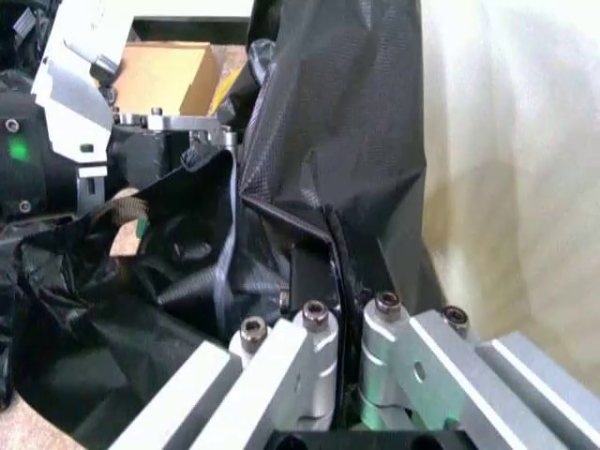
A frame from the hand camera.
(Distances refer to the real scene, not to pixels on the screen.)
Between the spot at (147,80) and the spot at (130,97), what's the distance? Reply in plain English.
It's about 1.7 in.

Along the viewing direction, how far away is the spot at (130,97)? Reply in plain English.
Close to 23.6 in.

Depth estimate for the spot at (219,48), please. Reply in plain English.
I'd say 25.5 in.

